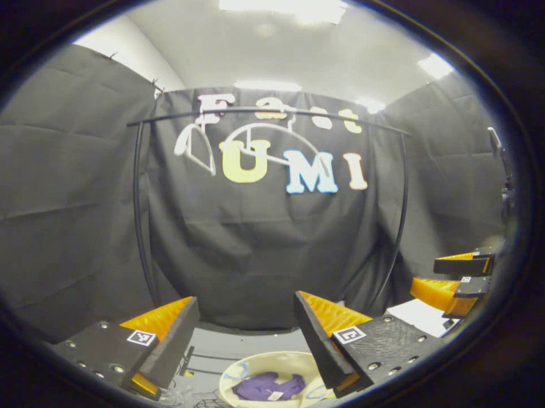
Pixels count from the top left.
**I'm trying to tell which is farther from the camera, the surface at (347, 237) or the surface at (155, 314).**
surface at (347, 237)

**Is the surface at (310, 330) nearer than 7 cm to the camera or not?**
No.

**Tell me how far into the scene the surface at (361, 262) sits, measured from the camera. (Unit: centimetres) Roughly is fine. Leave out the unit.**
96

**What distance is the surface at (277, 224) from the camera at? (Unit: centimetres) Roughly is fine. Leave out the unit.**
94

**I'm wondering how far the surface at (277, 224) is from the surface at (252, 239). (Unit: centimetres) Roughly is fine. Leave out the unit.**
16

**Give the depth of the surface at (216, 290) relative to the camera. (Unit: centimetres) Roughly is fine. Leave out the unit.**
88

**How far away does the surface at (252, 239) sit from the point where this was shot? (Unit: centimetres) Roughly is fine. Leave out the unit.**
93

